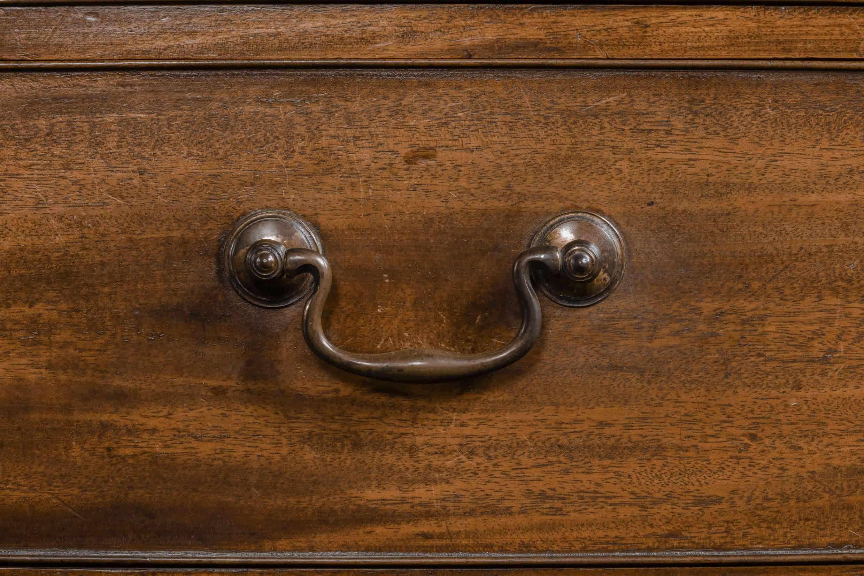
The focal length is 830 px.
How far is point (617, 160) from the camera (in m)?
0.25
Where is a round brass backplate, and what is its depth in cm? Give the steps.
Position in the image: (268, 256)
Edges: (258, 305), (277, 210)
Size in pixels = √((277 - 258)² + (305 - 210)²) = 97 px
Actual size ≈ 2.8 cm
Depth = focal length × actual size / size in pixels = 830 × 2.8 / 97 = 24.0 cm
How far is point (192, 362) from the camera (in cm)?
24.9
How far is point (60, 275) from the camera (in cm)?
24.7
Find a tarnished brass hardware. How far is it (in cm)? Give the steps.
Position in the image: (295, 255)
Edges: (233, 286), (617, 282)
Size in pixels = √((617 - 233)² + (286 - 282)²) = 384 px
Actual size ≈ 11.0 cm
Depth = focal length × actual size / size in pixels = 830 × 11.0 / 384 = 23.8 cm
